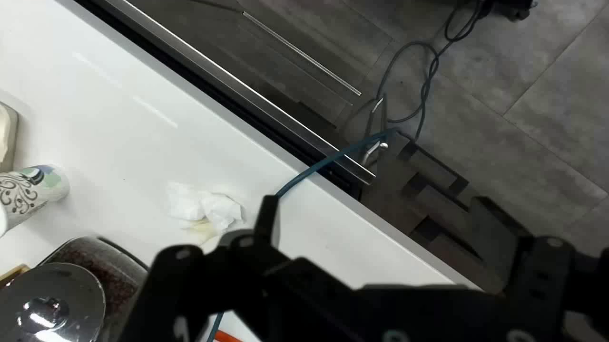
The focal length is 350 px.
Compute the depth of point (384, 262) in camera coordinates. -> approx. 48.6 centimetres
Now find how far point (402, 195) is from point (542, 48). -> approx. 64.7 centimetres
Estimate the distance that separates point (49, 17) and point (384, 262). -> approx. 56.3 centimetres
From where this photo was taken, how far away is point (542, 48)? -> approx. 107.6 centimetres
26 centimetres: is point (370, 265) farther than that from the camera? -> yes
is point (49, 17) behind point (402, 195) depth-wise -> no
How far back from the lens is point (388, 231)? -> approx. 48.1 centimetres
I'd like the distance from the camera to point (119, 277). -> approx. 50.0 centimetres
